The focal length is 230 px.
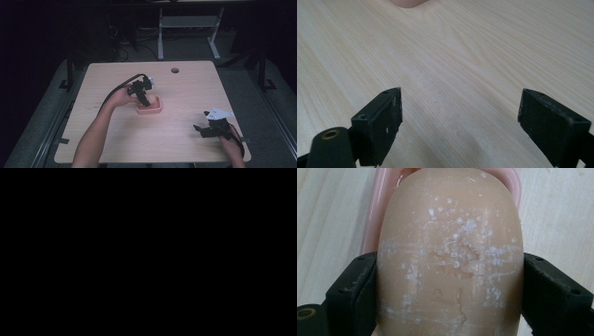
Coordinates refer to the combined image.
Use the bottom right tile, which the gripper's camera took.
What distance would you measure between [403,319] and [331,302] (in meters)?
0.02

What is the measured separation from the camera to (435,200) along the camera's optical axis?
0.08 metres

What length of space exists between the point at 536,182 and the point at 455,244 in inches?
4.81

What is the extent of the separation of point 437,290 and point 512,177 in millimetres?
95

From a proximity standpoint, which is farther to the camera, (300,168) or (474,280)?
(300,168)

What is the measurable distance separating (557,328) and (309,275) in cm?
15.6

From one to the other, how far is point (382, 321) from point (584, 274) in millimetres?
152

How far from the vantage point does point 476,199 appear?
0.253 feet

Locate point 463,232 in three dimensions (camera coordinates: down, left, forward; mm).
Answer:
(-6, -6, 74)

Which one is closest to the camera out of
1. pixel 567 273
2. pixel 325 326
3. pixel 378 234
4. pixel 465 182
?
pixel 325 326

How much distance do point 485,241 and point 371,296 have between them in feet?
0.14

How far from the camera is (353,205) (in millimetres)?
158

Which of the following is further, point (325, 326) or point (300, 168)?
point (300, 168)

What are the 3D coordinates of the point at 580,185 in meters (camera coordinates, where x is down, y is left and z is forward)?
(-0.047, -0.096, 0.170)

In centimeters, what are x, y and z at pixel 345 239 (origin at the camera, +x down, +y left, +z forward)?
(-0.9, 7.2, 15.8)

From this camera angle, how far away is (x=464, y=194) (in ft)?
0.25

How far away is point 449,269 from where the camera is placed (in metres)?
0.07

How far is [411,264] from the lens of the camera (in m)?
0.07

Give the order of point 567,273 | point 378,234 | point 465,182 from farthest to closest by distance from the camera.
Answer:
point 567,273
point 378,234
point 465,182

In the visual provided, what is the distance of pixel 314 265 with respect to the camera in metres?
0.16

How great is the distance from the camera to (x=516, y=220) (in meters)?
0.09

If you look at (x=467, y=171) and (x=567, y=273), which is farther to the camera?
(x=567, y=273)

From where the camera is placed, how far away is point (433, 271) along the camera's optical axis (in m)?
0.07
